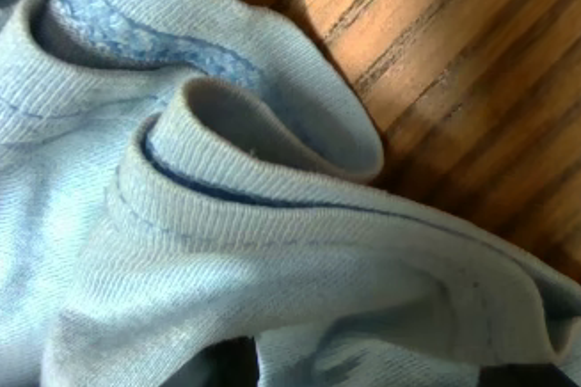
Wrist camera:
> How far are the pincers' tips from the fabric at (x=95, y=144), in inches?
2.2
